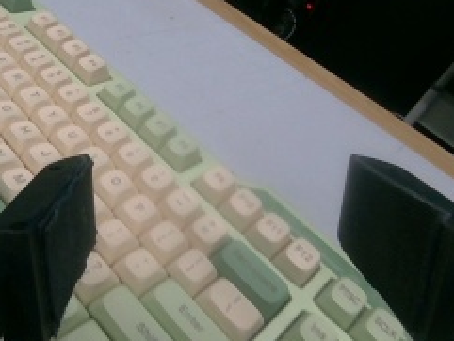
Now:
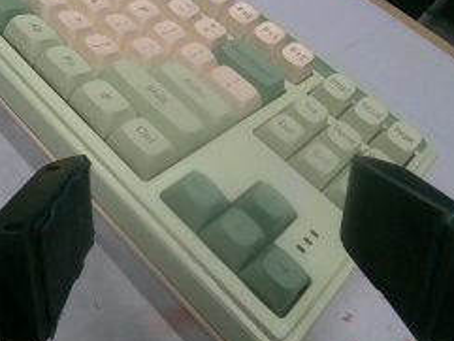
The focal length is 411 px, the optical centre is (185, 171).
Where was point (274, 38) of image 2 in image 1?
[277, 234]
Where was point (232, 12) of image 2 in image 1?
[233, 201]
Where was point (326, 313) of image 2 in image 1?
out of view
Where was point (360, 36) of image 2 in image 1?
hidden
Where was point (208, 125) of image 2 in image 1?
out of view
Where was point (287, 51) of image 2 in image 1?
[292, 251]
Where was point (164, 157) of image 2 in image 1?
out of view
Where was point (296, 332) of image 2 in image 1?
out of view
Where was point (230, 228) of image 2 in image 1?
out of view
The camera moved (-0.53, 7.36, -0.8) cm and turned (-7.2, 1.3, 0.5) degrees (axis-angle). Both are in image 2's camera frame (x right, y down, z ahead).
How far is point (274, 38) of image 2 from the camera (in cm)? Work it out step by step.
Same point in image 1: (277, 234)
Lens distortion: small
Corrected for the turn = (277, 234) rotated by (7.2, -1.3, -0.5) degrees = (267, 181)
Disparity in y = 181 - 38 = 143 px
Pixels from centre = 181 - 171 = 10 px
Depth = (focal length * move down - pixels from centre * move ahead) / disparity = (411 * 7.36 - 10 * (-0.8)) / 143 = (3024.96 - (-8)) / 143 = 3032.96 / 143 = 21.2 cm
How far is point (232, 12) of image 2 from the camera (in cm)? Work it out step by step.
Same point in image 1: (233, 201)
Lens distortion: small
Corrected for the turn = (233, 201) rotated by (7.2, -1.3, -0.5) degrees = (224, 149)
Disparity in y = 149 - 12 = 137 px
Pixels from centre = 149 - 171 = -22 px
Depth = (focal length * move down - pixels from centre * move ahead) / disparity = (411 * 7.36 - (-22) * (-0.8)) / 137 = (3024.96 - 17.6) / 137 = 3007.36 / 137 = 22.0 cm
